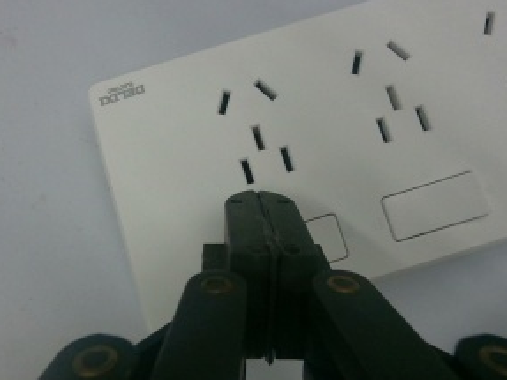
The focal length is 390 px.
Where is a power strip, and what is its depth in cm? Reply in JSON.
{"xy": [400, 110], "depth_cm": 12.0}
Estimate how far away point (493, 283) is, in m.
0.135
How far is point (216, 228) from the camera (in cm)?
11.7
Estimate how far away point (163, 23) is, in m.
0.154
